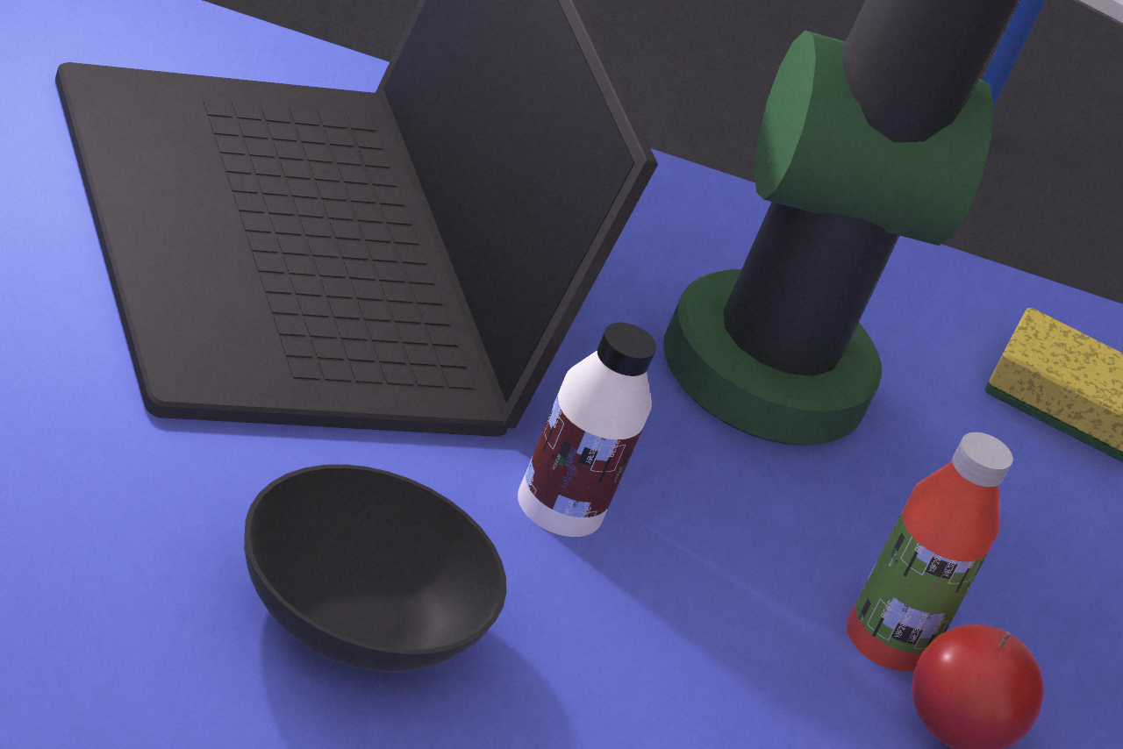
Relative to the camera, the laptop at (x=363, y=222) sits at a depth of 6.6 ft.
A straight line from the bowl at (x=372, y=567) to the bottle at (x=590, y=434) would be 0.5 ft long.
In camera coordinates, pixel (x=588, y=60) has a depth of 6.1 ft.
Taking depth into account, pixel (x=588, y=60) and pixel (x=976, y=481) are 1.1 ft apart.
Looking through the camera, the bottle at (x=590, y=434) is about 6.0 ft away.
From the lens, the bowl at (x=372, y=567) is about 5.8 ft away.
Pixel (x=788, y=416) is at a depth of 6.5 ft.
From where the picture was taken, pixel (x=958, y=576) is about 6.0 ft away.
